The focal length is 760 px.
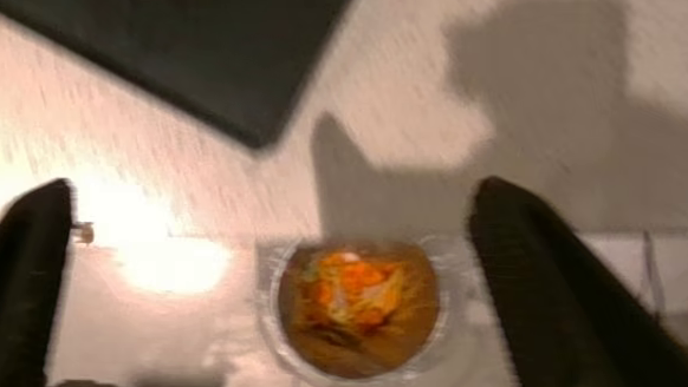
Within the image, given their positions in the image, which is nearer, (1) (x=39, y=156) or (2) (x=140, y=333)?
(1) (x=39, y=156)

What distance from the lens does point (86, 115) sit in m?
0.33

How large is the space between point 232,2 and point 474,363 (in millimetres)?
971

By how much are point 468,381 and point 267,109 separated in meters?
0.96

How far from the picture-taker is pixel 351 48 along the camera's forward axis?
0.35 m

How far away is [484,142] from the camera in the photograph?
35.1 centimetres

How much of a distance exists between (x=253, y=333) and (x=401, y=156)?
0.88 metres

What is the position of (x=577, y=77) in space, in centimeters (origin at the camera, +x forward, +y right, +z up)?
(35.5, 9.9, 5.0)

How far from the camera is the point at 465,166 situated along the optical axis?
0.35 m

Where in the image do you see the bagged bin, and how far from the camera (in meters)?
[358, 309], 1.108 meters

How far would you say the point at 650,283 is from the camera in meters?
1.23

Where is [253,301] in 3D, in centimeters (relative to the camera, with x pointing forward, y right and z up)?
(117.5, -14.2, -16.9)

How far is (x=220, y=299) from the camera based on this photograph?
46.28 inches

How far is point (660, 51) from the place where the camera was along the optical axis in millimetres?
359

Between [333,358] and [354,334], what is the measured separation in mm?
91

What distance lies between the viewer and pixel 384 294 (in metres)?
1.08

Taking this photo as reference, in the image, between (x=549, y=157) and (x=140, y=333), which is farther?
(x=140, y=333)
